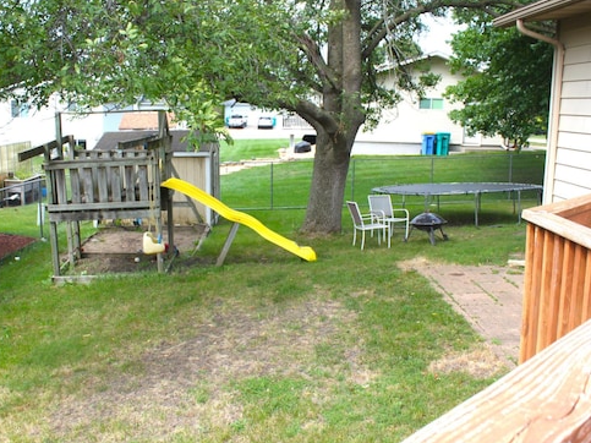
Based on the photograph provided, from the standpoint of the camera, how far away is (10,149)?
26.6 meters

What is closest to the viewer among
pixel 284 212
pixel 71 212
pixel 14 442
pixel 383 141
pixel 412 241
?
pixel 14 442

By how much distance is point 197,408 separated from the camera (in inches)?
224

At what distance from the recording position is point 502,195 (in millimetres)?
21905

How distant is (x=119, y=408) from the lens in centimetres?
577

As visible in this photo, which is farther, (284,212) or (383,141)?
(383,141)

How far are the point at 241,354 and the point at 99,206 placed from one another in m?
4.28

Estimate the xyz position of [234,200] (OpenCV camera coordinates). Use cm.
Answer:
(-193, -67, 2078)

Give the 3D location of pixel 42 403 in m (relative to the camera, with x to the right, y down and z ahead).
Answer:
(-2.29, 1.64, 5.89)

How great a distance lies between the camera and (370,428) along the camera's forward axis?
5109 millimetres

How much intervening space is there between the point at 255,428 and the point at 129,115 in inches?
1465

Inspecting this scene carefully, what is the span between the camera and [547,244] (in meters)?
3.34

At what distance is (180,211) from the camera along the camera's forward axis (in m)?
16.3

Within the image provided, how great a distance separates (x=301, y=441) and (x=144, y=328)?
349 cm

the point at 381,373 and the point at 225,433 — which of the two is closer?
the point at 225,433

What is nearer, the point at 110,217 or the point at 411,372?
the point at 411,372

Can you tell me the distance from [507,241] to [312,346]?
22.7 ft

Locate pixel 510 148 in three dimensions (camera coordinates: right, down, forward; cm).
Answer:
(1003, -340, 3153)

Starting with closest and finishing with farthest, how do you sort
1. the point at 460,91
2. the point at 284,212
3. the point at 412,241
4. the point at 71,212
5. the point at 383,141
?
the point at 71,212, the point at 412,241, the point at 284,212, the point at 460,91, the point at 383,141

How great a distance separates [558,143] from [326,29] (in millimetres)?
7245

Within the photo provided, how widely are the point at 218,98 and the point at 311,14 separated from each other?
15.9 feet

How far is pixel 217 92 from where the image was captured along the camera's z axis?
28.0 feet

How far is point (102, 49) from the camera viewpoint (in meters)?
6.62
